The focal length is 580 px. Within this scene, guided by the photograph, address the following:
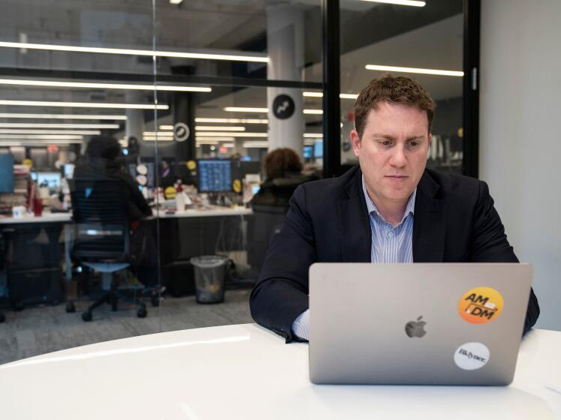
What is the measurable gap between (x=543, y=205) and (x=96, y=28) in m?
3.42

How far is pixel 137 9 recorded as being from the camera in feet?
14.1

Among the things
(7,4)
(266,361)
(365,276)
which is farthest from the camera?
(7,4)

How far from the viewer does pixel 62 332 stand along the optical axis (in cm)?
417

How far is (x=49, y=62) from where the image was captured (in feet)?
13.4

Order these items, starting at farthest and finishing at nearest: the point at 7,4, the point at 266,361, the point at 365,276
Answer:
the point at 7,4 > the point at 266,361 > the point at 365,276

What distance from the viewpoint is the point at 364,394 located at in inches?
43.5

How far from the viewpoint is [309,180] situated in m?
4.53

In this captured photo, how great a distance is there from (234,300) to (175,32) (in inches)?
84.9

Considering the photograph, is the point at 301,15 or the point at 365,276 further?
the point at 301,15

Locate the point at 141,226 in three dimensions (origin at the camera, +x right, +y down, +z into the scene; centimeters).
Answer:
(-108, 13, 444)

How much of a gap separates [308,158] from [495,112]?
1.48 meters

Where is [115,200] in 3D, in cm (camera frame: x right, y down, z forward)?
(-126, -7, 436)

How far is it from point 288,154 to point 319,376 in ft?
11.6

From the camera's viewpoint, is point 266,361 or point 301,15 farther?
point 301,15

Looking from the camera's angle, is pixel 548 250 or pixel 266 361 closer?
pixel 266 361

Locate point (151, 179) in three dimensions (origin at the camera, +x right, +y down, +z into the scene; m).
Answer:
(-0.99, -0.23, 4.41)

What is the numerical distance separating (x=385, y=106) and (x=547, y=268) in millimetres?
2843

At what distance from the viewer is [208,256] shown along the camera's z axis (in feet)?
15.3

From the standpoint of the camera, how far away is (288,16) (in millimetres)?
4483

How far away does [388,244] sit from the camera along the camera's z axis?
184 centimetres

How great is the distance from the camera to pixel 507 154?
14.3 ft

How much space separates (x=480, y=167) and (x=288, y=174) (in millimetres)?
1530
